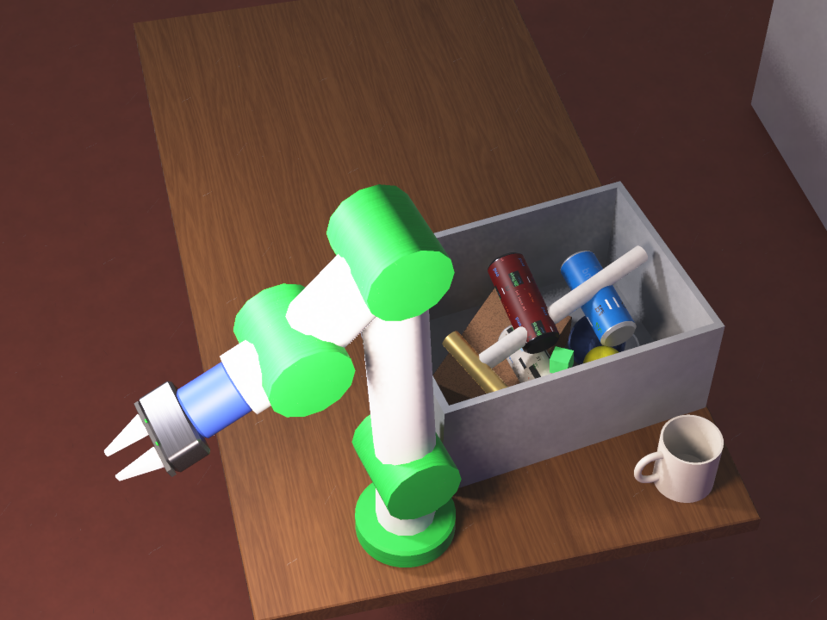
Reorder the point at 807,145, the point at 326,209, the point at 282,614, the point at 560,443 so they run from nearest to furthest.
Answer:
the point at 282,614 < the point at 560,443 < the point at 326,209 < the point at 807,145

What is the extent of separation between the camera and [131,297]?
10.813 feet

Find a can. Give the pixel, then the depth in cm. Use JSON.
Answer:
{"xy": [523, 301], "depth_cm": 208.0}

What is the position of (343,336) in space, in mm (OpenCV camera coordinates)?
(-74, 28, 1655)

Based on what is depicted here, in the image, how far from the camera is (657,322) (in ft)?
7.310

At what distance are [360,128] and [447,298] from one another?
0.439 metres

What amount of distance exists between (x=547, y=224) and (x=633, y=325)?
0.219 m

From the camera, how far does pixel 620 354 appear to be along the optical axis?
2019 mm

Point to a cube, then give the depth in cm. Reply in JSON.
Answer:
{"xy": [561, 359], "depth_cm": 206.3}

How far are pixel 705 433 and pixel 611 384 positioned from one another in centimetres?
14.7

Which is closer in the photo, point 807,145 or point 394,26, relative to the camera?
point 394,26

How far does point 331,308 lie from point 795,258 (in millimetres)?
1984

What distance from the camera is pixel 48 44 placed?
3867 mm

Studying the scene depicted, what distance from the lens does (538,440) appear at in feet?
6.808

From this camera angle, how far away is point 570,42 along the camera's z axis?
389.4cm

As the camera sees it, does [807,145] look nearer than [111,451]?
No

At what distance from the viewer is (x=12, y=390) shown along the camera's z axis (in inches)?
122.92

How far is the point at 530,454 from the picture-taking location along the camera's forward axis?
2091 mm

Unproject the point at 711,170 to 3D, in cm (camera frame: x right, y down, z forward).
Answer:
(68.2, -31.9, 358.1)
